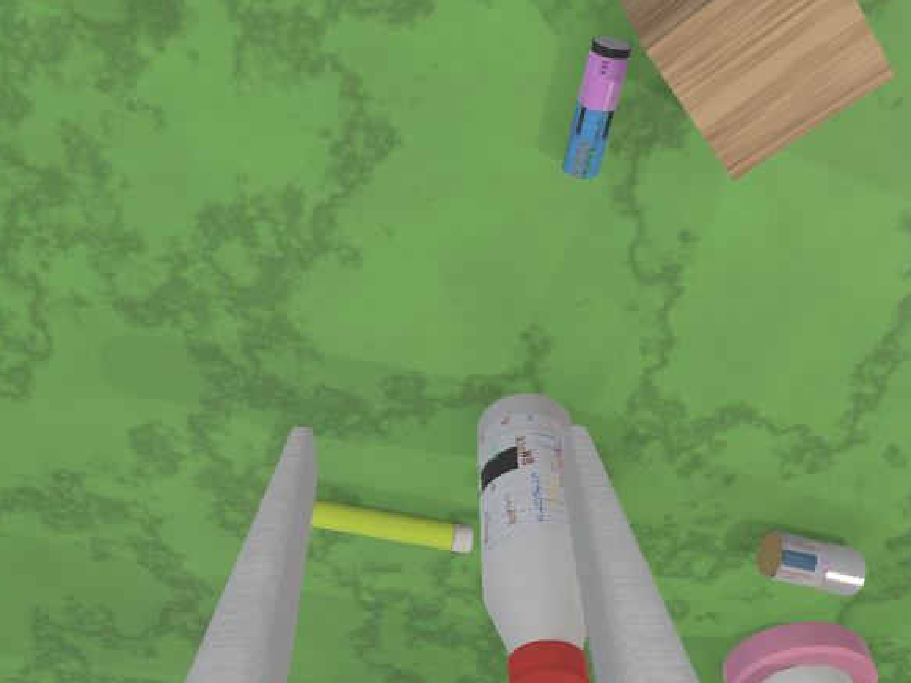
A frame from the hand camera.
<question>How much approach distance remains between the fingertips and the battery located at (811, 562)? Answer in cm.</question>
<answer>approx. 22.3 centimetres</answer>
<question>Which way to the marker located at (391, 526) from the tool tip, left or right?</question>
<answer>left</answer>
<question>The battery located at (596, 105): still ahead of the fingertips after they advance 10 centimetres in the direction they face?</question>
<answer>yes</answer>
